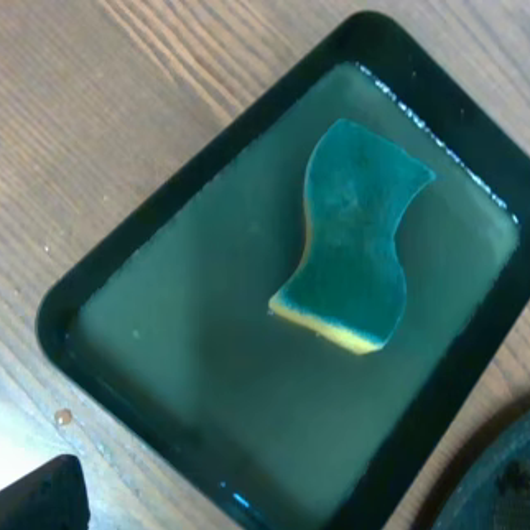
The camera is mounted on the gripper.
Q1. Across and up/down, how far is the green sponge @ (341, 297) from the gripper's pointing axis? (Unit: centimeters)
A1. right: 2.6cm / down: 5.0cm

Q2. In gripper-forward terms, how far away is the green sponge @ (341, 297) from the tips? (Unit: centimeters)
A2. 18.0cm

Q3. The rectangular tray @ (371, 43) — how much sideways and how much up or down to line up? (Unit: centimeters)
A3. right: 4.8cm / up: 6.8cm

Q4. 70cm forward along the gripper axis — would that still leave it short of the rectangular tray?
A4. no

